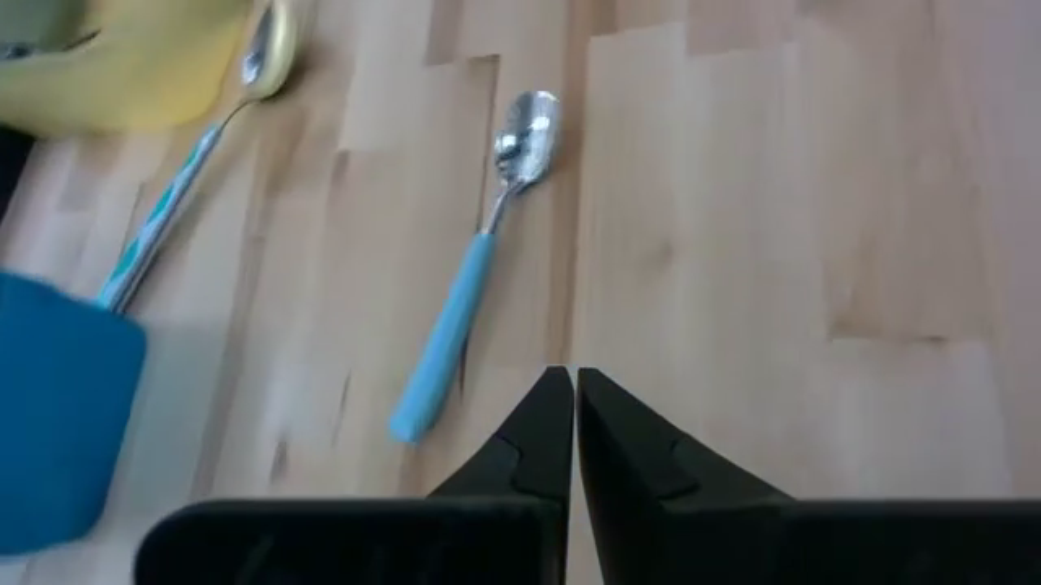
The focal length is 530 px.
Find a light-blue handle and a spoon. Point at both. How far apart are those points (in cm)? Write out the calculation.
Light-blue handle: at (428, 387), depth ≈ 20.8 cm
Spoon: at (526, 138), depth ≈ 22.8 cm
Difference across the image ≈ 11.1 cm
Depth difference = 22.8 - 20.8 = 2.0 cm
Total distance = sqrt(difference across the image^2 + depth difference^2) = sqrt(11.1^2 + 2.0^2) = 11.3 cm
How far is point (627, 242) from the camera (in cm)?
20.6
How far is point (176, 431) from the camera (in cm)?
25.1
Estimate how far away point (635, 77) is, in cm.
22.7
